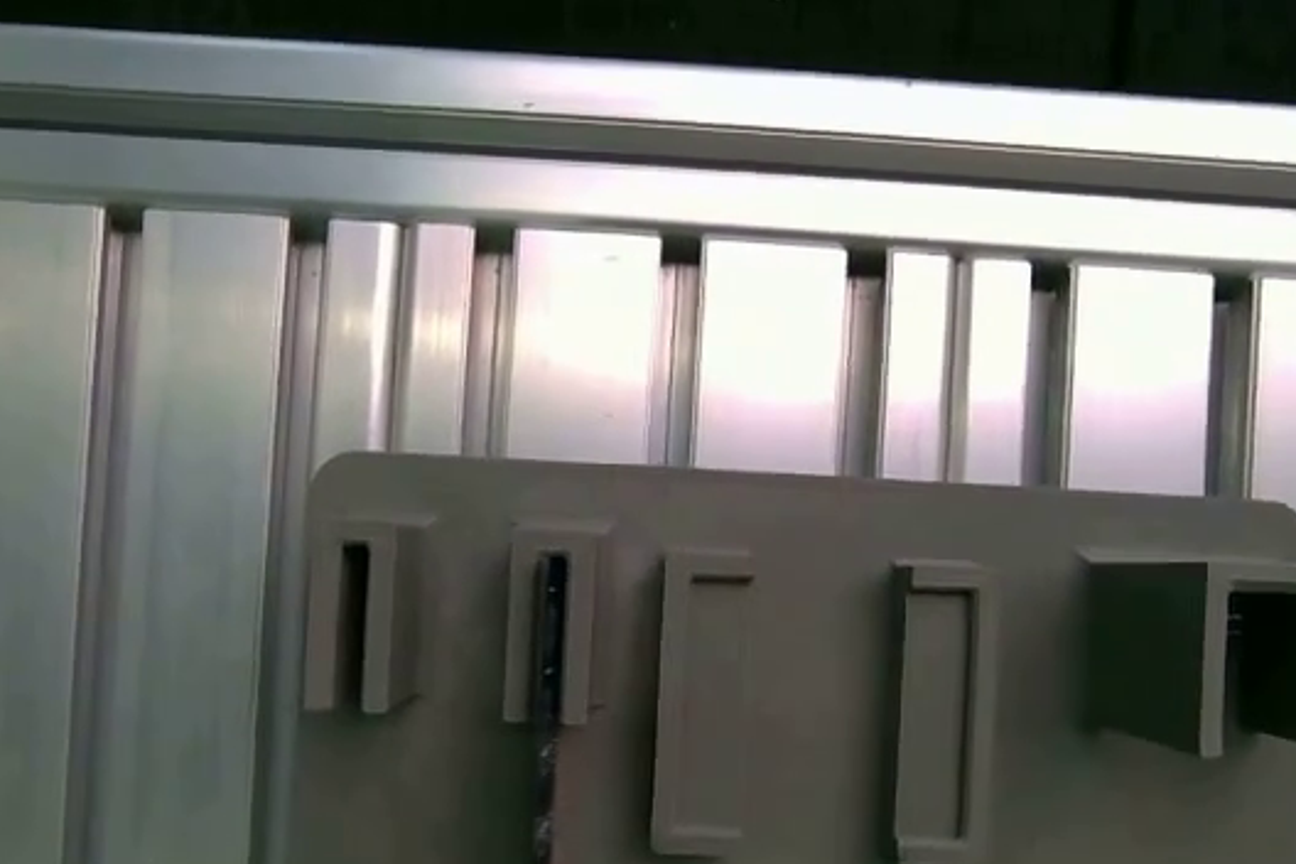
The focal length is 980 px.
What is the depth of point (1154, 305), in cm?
20.6
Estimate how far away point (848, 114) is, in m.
0.20
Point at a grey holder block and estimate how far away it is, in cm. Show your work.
Location: (948, 609)
Edge pixels: (895, 714), (993, 716)
Apparent span = sqrt((993 - 895)**2 + (716 - 714)**2) = 98 px
Real span ~ 1.8 cm
Depth = focal length * real span / apparent span = 980 * 1.8 / 98 = 18.0 cm
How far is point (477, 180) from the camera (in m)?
0.20
